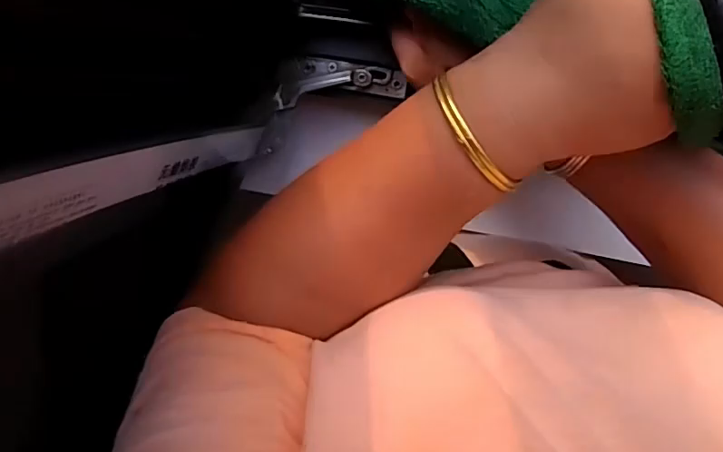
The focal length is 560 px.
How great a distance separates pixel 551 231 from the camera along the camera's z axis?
45.9 centimetres

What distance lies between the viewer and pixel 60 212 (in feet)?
0.636

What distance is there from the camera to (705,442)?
18.6 centimetres

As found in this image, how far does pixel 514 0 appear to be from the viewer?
248 mm

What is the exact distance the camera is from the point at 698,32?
0.167 metres

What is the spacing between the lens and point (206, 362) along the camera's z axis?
24.4 centimetres

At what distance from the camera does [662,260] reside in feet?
0.959

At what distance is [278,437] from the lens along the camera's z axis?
220 mm
